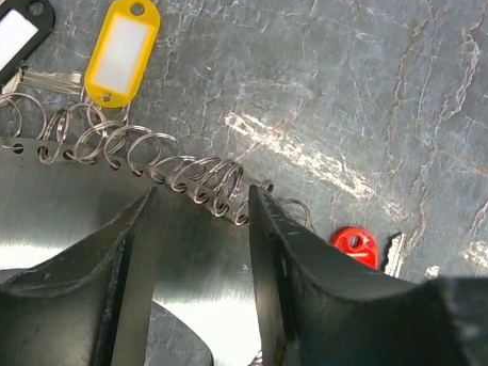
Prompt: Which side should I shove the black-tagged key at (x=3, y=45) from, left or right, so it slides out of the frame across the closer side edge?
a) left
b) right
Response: b) right

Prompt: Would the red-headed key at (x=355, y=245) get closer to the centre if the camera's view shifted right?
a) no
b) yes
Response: b) yes

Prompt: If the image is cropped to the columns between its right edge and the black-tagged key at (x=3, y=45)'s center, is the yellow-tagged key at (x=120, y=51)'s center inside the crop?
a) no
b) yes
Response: b) yes

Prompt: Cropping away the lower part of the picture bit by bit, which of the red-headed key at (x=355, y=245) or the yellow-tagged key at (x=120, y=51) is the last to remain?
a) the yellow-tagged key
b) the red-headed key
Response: a) the yellow-tagged key

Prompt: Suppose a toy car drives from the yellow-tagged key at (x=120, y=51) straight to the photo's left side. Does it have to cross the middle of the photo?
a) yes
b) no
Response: b) no

